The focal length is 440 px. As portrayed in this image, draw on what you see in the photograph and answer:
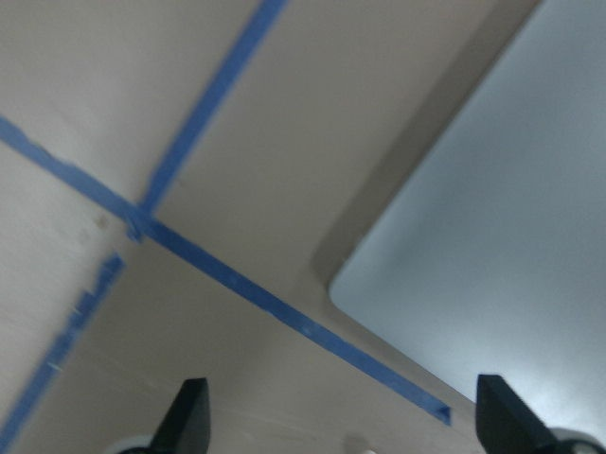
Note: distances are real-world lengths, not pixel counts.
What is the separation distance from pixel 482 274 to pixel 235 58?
0.649 feet

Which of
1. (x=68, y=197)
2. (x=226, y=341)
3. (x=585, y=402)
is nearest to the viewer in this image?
(x=68, y=197)

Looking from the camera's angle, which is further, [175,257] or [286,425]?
[286,425]

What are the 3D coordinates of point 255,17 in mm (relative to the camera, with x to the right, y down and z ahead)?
(-28, -119, 246)

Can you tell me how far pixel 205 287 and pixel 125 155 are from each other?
9.0 cm

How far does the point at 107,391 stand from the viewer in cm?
27.2

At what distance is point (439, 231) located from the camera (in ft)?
0.883

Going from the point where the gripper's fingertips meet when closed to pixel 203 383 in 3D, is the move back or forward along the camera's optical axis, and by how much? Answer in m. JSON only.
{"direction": "back", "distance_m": 0.019}

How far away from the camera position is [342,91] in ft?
0.845

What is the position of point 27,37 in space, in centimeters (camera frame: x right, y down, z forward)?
(-15.1, -10.4, 23.7)

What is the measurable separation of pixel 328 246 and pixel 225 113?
0.100 meters

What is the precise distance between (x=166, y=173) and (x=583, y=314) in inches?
11.02

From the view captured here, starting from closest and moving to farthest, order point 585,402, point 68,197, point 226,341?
point 68,197 → point 226,341 → point 585,402

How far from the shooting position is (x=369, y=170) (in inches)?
10.49

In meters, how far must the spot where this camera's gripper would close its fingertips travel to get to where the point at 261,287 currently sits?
0.119

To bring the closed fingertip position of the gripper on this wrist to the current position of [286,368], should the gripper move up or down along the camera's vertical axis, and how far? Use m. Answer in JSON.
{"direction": "down", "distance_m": 0.032}

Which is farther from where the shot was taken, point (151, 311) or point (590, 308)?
point (590, 308)

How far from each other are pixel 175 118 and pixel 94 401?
0.181 metres

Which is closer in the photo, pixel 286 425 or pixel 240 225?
pixel 240 225

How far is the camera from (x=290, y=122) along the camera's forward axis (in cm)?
25.8

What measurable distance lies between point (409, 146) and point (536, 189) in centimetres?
8.2

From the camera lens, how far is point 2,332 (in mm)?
260

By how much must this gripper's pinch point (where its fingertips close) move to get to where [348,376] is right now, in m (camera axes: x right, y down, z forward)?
(0.016, 0.039, 0.126)

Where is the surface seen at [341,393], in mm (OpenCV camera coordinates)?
(24, 109, 288)

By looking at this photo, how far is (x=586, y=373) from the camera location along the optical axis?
0.296m

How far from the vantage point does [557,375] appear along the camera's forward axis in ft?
0.963

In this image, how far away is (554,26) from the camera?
24.7cm
